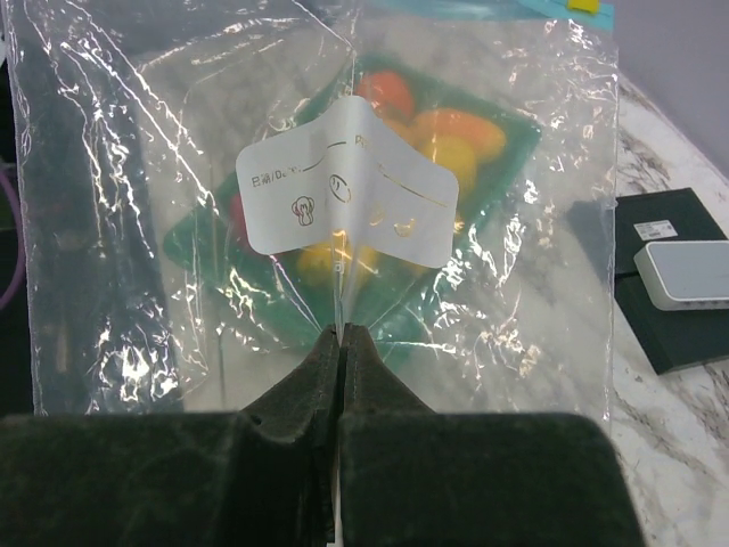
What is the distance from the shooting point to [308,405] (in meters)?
0.08

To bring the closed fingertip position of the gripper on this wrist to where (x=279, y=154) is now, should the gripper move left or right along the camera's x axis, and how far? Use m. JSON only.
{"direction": "left", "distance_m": 0.019}

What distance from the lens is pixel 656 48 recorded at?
63.7 cm

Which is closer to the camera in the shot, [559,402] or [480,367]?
[480,367]

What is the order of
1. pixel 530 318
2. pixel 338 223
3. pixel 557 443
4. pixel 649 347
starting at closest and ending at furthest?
pixel 557 443 → pixel 338 223 → pixel 530 318 → pixel 649 347

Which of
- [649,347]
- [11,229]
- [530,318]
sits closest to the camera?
[530,318]

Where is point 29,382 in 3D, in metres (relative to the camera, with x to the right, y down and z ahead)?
(-0.302, 0.094, 0.392)

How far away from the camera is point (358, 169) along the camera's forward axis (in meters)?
0.11

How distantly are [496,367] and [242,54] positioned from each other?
215 mm

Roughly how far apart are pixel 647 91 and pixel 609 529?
0.81 metres

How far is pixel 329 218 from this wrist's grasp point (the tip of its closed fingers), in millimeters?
49

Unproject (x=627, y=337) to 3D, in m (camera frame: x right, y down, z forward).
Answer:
(0.267, 0.063, 0.456)

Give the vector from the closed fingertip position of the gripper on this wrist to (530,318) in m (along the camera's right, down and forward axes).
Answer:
(0.110, 0.007, 0.137)

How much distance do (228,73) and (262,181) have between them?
0.10 meters

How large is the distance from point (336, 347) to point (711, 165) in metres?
0.69

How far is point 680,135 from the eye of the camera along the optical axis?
24.60 inches

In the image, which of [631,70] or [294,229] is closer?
[294,229]

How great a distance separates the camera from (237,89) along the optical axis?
19.5 centimetres

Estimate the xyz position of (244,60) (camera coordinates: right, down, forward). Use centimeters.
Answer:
(-5.4, -9.4, 19.4)

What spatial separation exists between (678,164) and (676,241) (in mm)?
167

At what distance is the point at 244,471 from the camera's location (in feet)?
0.13

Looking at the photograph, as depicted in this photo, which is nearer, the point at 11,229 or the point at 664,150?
the point at 11,229

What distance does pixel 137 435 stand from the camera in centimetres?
3.3

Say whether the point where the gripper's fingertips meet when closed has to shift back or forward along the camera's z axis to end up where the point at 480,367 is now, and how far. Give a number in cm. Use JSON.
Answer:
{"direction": "forward", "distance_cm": 11.4}

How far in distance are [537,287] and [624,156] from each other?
42.0 centimetres

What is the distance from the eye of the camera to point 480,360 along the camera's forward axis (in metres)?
0.26

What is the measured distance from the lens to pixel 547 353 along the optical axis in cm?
29.1
